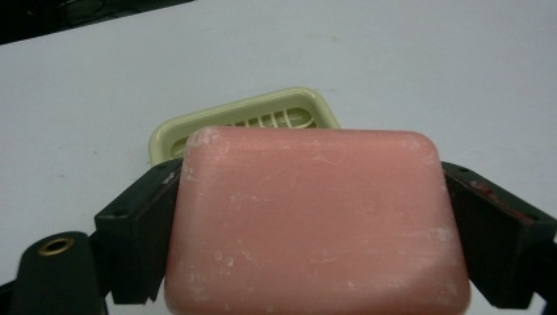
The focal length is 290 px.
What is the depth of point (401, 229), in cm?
7.0
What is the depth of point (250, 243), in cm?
6.7
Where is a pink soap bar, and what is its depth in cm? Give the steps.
Position in the image: (315, 232)
Endpoints: (174, 221), (453, 221)
Size in the image = 453 - 174 = 279 px
Actual size ≈ 7.1 cm
Depth = focal length · actual size / size in the image = 290 · 7.1 / 279 = 7.4 cm
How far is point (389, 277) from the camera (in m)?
0.065
